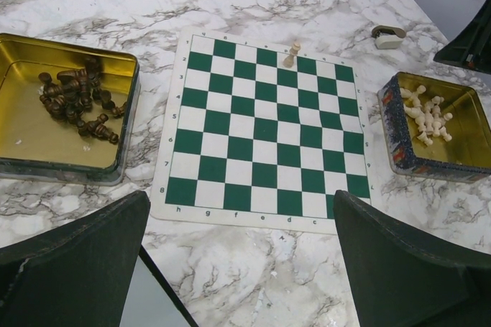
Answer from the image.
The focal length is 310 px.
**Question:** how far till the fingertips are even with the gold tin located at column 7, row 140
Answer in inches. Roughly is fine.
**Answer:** Roughly 7 in.

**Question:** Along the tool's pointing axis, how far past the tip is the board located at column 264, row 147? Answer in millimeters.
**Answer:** 228 mm from the fingertips.

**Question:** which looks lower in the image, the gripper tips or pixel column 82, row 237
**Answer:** Pixel column 82, row 237 is lower in the image.

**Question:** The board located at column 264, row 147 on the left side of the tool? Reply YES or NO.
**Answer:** NO.

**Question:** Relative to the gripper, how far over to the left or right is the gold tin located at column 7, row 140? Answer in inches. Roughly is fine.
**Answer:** Should be 12 in to the left.

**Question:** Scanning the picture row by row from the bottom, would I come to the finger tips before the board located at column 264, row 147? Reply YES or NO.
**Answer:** YES.

